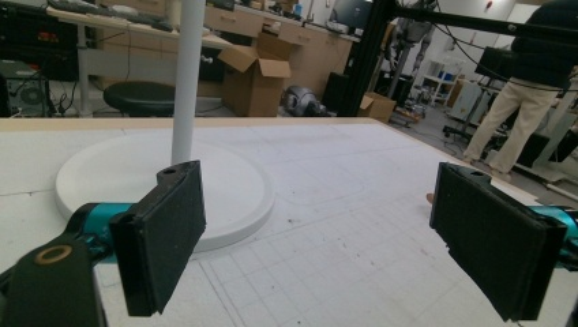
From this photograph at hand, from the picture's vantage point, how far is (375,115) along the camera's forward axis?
274.7cm

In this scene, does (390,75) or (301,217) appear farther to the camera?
(390,75)

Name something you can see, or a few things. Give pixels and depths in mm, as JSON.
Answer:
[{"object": "person", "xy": [525, 89], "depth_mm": 2317}]

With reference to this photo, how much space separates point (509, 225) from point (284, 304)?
0.600 feet

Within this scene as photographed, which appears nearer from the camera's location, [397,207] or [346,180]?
[397,207]

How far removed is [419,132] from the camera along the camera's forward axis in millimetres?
3331

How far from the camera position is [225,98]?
2.614 m

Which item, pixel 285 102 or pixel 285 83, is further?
pixel 285 83

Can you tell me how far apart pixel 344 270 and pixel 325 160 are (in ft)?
0.762

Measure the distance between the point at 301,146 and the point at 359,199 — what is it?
0.520ft

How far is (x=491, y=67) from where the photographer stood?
10.767ft

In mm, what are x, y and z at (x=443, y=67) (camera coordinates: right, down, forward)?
(2571, -1591, 4883)

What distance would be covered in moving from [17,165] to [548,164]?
4.103m

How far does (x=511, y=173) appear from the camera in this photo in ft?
9.258

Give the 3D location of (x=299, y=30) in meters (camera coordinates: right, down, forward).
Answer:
(0.095, -1.216, 2.705)

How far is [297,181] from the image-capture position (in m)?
0.386

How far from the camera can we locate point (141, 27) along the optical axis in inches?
52.99

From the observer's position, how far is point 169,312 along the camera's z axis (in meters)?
0.190
